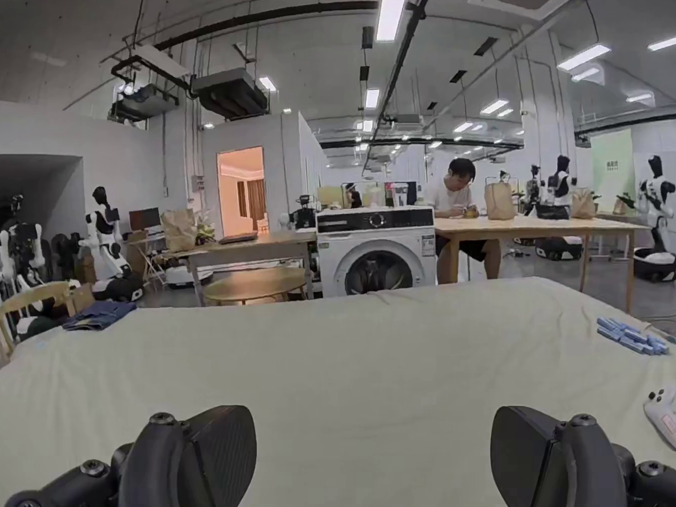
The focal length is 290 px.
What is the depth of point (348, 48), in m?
5.670
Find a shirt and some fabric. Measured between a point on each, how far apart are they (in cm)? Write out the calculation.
Shirt: at (441, 199), depth ~ 217.8 cm
Fabric: at (374, 500), depth ~ 25.8 cm
Offset in the image plane ~ 103.4 cm
Depth offset = 217.8 - 25.8 = 192.0 cm
Distance = sqrt(offset in the image plane**2 + depth offset**2) = sqrt(103.4**2 + 192.0**2) = 218.1 cm
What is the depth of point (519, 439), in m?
0.094
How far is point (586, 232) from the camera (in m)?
1.400
